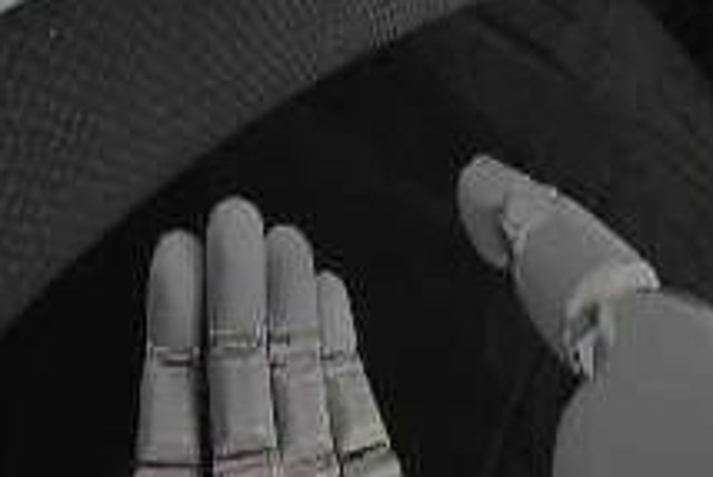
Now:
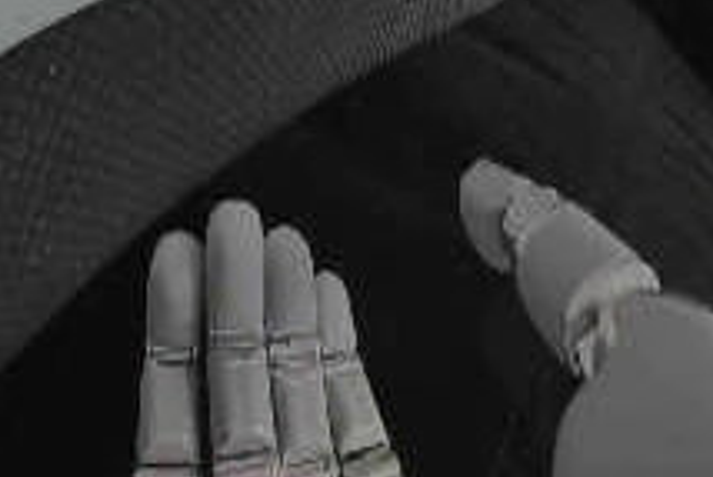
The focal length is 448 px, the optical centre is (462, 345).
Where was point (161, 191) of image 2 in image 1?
[159, 163]
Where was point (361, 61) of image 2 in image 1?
[364, 41]
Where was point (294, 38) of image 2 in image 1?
[297, 13]
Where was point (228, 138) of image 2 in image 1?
[227, 112]
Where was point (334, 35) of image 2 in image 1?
[337, 12]
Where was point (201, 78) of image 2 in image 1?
[201, 48]
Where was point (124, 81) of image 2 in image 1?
[124, 48]
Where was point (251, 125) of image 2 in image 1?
[251, 100]
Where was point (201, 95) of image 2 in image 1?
[201, 66]
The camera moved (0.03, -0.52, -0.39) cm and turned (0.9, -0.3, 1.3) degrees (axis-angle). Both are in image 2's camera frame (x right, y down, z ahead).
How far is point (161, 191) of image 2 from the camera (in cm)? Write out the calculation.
In image 1: (159, 163)
Lens distortion: too large to triangulate
Estimated depth ≈ 24.4 cm
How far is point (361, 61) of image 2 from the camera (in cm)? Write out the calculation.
In image 1: (364, 41)
Lens distortion: too large to triangulate
Estimated depth ≈ 40.3 cm
